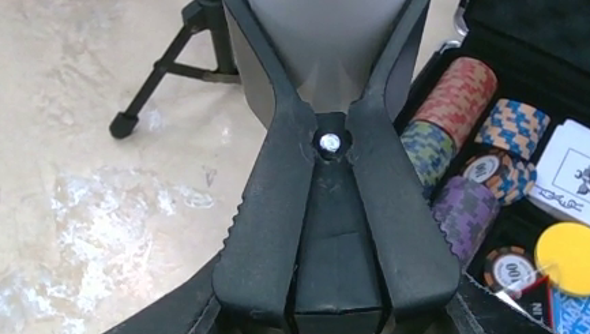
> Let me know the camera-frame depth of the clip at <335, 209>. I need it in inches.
4.7 inches
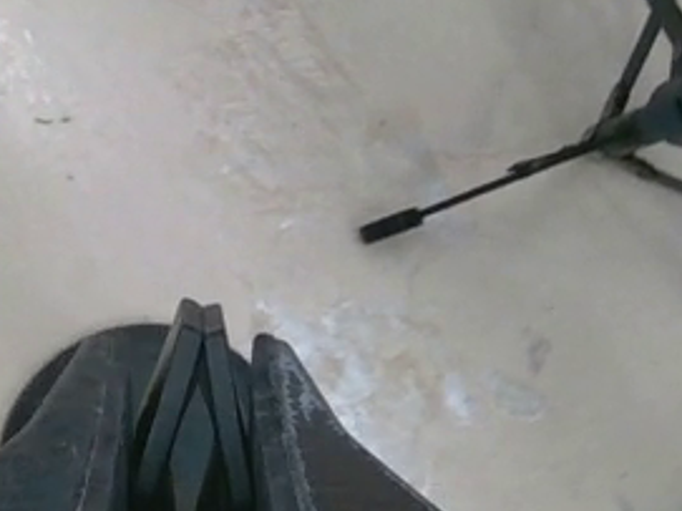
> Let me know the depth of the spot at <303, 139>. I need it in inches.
16.4 inches
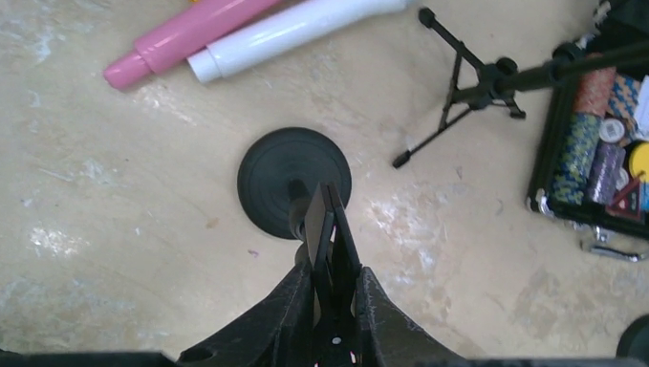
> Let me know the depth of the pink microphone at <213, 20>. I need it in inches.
14.4 inches
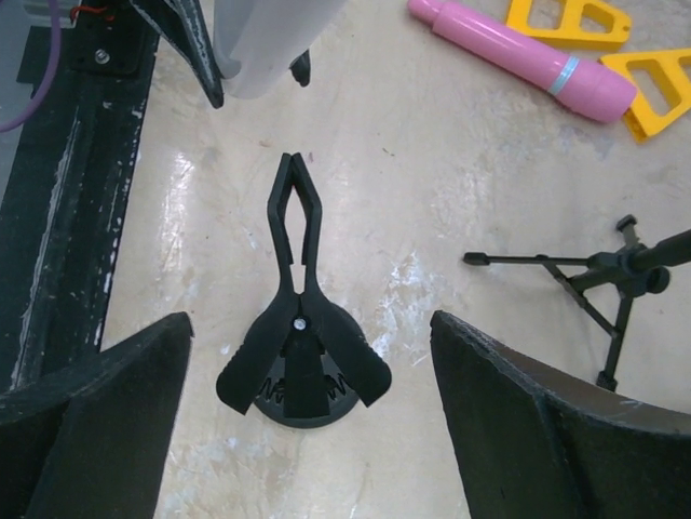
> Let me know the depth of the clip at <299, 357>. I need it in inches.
5.4 inches
